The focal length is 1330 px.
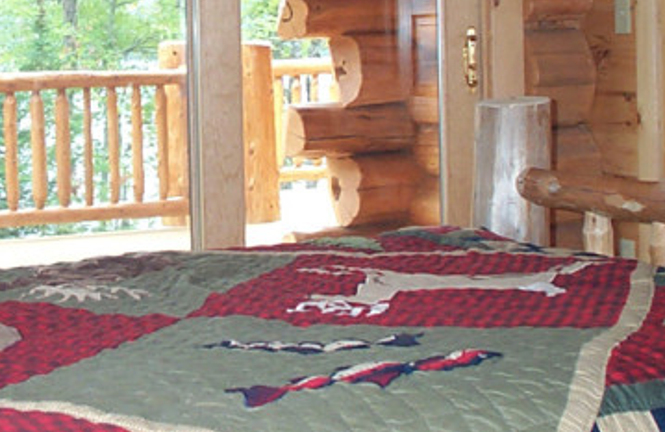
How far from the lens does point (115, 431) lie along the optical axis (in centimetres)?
136

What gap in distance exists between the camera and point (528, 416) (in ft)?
4.94

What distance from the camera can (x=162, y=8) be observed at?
3966 mm

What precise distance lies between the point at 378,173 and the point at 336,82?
34 cm

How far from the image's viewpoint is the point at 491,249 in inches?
95.4

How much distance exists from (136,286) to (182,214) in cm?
183

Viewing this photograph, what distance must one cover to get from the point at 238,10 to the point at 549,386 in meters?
2.65

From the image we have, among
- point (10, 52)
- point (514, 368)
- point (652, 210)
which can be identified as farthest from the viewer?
point (10, 52)

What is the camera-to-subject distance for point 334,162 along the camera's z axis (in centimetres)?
429

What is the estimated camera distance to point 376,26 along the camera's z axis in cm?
430

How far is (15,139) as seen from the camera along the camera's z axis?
3.80 meters

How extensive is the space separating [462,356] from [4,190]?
243 centimetres

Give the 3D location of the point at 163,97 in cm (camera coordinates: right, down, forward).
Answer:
(-51, -36, 398)

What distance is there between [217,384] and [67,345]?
34 centimetres

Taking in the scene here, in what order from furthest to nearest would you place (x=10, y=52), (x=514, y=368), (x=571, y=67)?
(x=571, y=67) > (x=10, y=52) > (x=514, y=368)

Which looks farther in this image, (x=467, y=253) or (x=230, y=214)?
(x=230, y=214)

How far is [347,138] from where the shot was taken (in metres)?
4.29

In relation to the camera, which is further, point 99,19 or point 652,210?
point 99,19

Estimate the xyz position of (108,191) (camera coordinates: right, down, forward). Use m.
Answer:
(-0.66, -0.07, 3.92)

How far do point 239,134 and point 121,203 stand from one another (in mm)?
423

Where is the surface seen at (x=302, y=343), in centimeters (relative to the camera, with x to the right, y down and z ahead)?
(-4, 17, 176)

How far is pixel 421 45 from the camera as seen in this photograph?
4.39 metres

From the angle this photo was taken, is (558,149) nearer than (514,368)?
No
